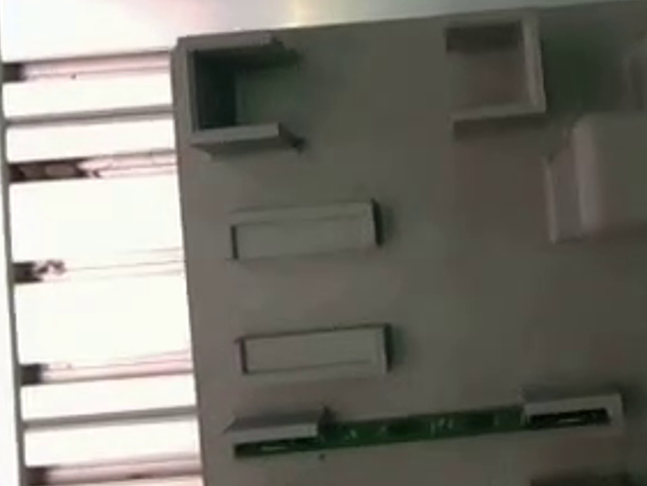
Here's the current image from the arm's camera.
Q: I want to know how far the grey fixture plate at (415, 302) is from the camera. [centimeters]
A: approximately 35.0 centimeters
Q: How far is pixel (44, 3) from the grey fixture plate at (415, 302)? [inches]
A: approximately 7.4 inches
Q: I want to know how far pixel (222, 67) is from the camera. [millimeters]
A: approximately 350 millimeters
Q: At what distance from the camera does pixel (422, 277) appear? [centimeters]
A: approximately 35.0 centimeters
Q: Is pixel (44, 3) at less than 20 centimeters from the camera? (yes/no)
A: no
